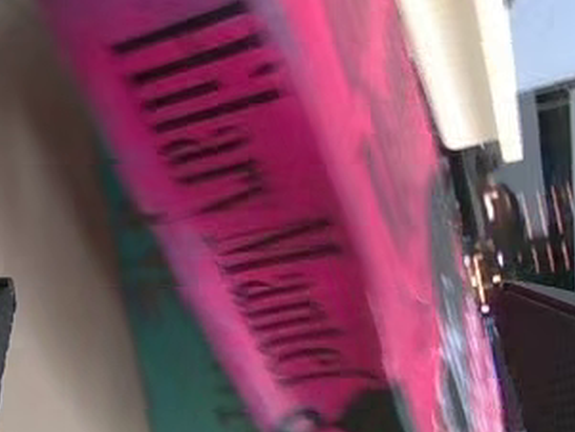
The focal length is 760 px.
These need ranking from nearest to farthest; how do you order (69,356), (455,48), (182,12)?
(182,12)
(69,356)
(455,48)

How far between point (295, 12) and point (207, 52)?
1.1cm

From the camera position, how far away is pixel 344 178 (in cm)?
9.6

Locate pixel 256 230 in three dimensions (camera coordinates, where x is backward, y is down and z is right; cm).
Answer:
(-9.8, 0.2, -0.4)

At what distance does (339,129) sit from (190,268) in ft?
0.09

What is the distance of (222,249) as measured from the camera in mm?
100

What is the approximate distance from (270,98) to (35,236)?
0.06 meters

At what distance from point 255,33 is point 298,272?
34mm

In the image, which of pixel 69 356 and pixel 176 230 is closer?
pixel 176 230

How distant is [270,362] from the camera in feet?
0.35

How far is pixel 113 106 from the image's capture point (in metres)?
0.09

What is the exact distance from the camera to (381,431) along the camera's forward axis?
11.1cm

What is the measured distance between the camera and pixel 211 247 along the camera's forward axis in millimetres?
100

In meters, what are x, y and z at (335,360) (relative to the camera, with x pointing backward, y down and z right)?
(-0.106, 0.020, 0.006)

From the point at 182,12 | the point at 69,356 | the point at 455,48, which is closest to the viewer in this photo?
the point at 182,12

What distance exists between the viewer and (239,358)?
0.11m

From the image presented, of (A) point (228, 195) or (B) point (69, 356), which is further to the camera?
(B) point (69, 356)

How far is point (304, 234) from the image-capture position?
9.8cm

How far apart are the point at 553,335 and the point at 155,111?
0.06 meters

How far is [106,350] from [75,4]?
8.1 centimetres

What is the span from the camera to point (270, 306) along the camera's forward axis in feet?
0.34

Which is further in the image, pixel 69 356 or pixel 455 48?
pixel 455 48

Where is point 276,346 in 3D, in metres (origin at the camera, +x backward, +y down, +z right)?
(-0.107, 0.019, -0.002)
